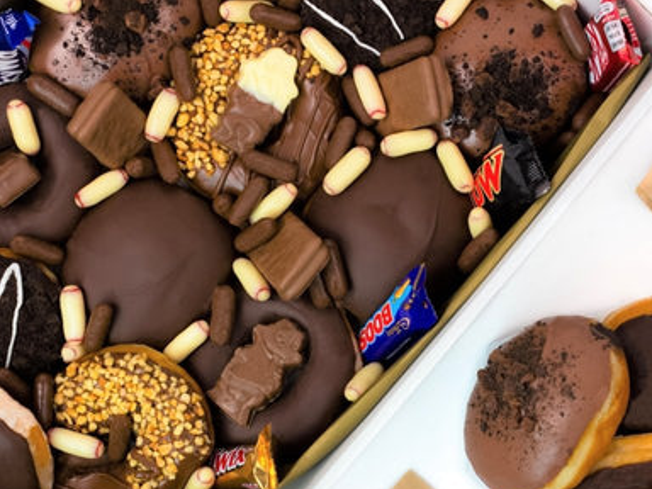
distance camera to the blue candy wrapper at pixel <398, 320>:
22.8 inches
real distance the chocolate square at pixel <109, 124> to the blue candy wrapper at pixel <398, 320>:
6.4 inches
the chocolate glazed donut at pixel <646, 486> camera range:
21.6 inches
